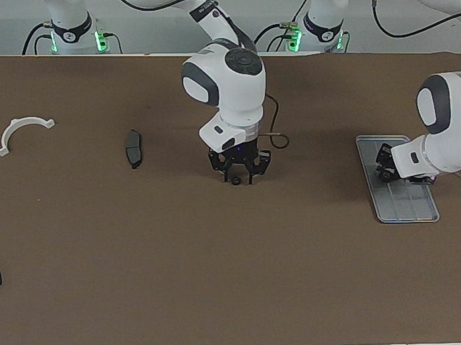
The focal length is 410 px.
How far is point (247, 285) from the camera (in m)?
0.85
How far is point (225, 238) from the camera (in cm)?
90.5
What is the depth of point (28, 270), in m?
0.86
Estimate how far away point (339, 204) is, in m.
0.96
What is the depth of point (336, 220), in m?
0.94
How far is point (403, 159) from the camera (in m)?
0.80
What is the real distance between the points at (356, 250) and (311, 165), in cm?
22.5
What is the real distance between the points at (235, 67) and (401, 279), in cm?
57.0
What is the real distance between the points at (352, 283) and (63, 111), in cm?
81.8
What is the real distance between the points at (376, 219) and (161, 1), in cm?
67.3
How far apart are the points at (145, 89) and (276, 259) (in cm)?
57.8
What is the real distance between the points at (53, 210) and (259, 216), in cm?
47.3
